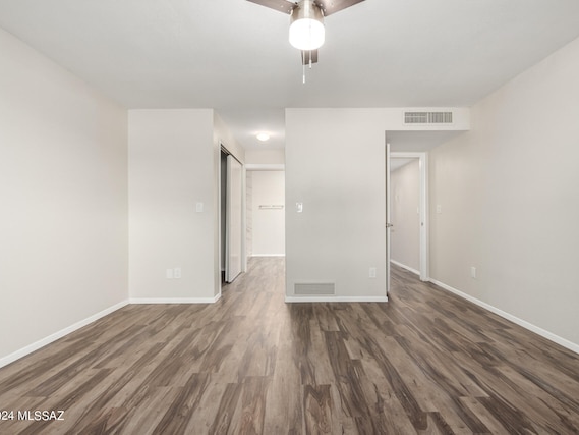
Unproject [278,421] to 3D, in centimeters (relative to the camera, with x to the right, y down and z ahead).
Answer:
(-5, 103, 137)

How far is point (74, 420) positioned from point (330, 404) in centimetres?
132

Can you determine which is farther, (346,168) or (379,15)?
(346,168)

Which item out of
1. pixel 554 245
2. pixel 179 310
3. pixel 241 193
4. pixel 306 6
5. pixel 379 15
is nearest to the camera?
pixel 306 6

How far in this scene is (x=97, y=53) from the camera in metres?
2.33

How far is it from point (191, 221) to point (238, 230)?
5.12ft

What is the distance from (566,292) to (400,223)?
373cm

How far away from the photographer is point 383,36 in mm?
2003

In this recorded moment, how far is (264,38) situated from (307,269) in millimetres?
2448

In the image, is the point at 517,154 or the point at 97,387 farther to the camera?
the point at 517,154

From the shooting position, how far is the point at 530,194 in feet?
7.85

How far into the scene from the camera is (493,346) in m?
2.08

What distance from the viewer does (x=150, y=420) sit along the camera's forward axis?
141 cm

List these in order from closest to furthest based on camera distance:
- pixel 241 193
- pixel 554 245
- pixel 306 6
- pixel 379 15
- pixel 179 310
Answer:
pixel 306 6, pixel 379 15, pixel 554 245, pixel 179 310, pixel 241 193

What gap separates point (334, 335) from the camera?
7.76 feet

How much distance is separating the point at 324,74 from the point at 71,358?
123 inches

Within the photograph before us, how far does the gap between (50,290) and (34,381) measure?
2.70 feet

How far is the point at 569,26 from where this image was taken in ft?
6.09

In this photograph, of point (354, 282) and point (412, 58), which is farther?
point (354, 282)

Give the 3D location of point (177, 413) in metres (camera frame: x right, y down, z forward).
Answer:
(-0.59, 1.03, 1.46)

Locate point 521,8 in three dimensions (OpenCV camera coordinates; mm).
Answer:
(1532, -1374, 1698)

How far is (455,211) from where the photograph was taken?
358 centimetres

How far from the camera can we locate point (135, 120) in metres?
3.47
